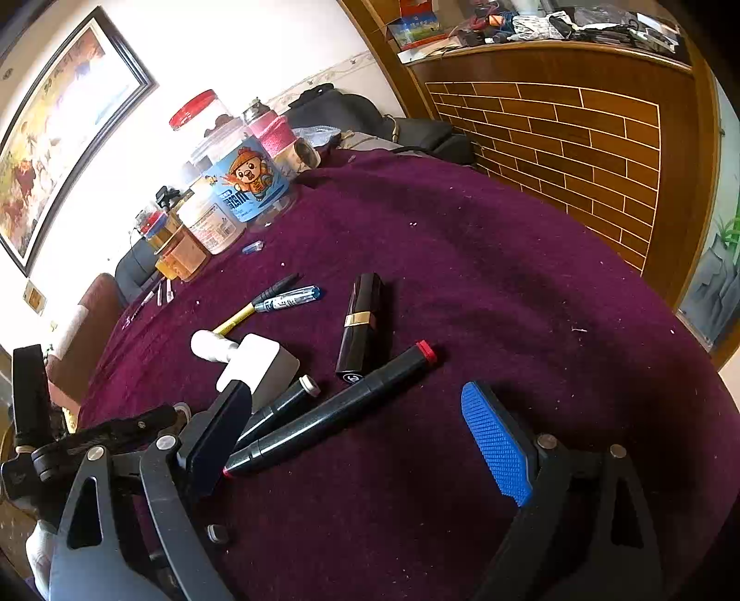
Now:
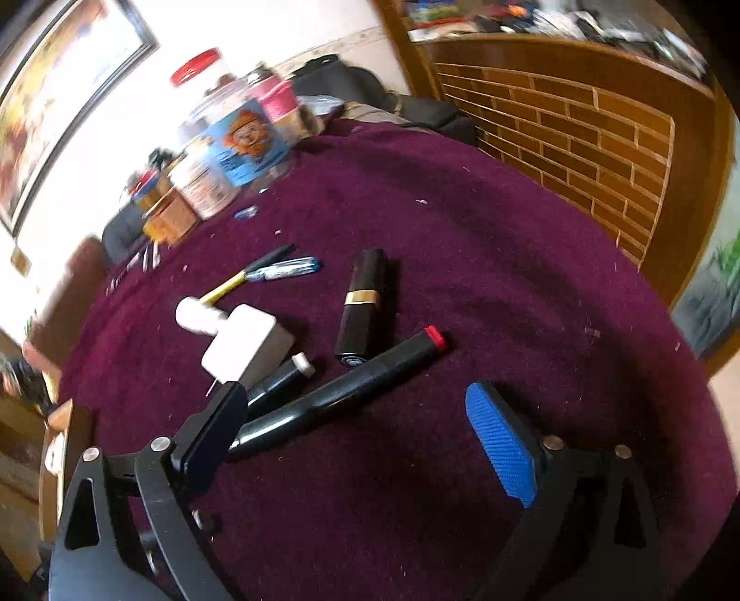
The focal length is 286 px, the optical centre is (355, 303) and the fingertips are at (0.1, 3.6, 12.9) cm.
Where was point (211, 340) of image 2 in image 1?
[224, 367]
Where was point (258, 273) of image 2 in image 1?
[265, 304]
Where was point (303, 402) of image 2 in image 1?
[308, 418]
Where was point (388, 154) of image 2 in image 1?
[382, 181]
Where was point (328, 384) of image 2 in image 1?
[330, 400]
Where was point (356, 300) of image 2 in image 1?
[354, 322]
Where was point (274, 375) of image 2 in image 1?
[282, 397]
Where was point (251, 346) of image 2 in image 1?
[259, 370]
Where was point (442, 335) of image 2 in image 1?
[433, 348]
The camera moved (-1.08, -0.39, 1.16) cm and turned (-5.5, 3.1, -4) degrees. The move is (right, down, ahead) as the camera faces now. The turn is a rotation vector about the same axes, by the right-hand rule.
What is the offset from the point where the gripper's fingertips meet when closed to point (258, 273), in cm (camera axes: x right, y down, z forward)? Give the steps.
Same point in image 1: (265, 304)
Lens distortion: too large to triangulate
Depth ≈ 23.0 cm
Right of the camera ≈ -8.2 cm
Down from the camera ≈ -2.5 cm
Offset = (right, down, depth) − fingertips = (-8.2, -2.5, 23.0) − (0.1, 3.6, 12.9) = (-8.3, -6.1, 10.1) cm
Would the fingertips close on that exact spot? no
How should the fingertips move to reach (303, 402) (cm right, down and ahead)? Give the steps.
Same point in image 1: (308, 418)
Lens distortion: too large to triangulate
Depth ≈ 13.5 cm
Right of the camera ≈ -2.6 cm
Down from the camera ≈ 5.0 cm
Offset = (right, down, depth) − fingertips = (-2.6, 5.0, 13.5) − (0.1, 3.6, 12.9) = (-2.7, 1.4, 0.6) cm
Would the fingertips close on that exact spot? maybe
